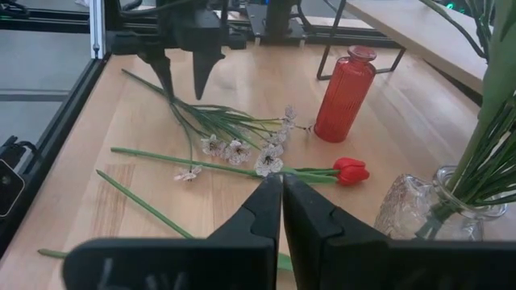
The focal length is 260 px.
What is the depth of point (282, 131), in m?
0.331
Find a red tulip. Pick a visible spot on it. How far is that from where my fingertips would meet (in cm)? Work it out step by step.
Where the fingertips would meet: pixel (282, 188), depth ≈ 10.9 cm
Red tulip: pixel (353, 173), depth ≈ 31.8 cm
Forward = object depth - fingertip depth = 31.8 - 10.9 = 20.9 cm
Right of the fingertips ≈ 10.6 cm
Down from the fingertips ≈ 1.8 cm
Total distance = √(forward² + right² + down²) = √(20.9² + 10.6² + 1.8²) = 23.5 cm
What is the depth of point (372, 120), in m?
0.442
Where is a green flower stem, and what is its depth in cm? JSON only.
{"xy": [115, 149], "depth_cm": 33.3}
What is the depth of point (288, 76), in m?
0.512
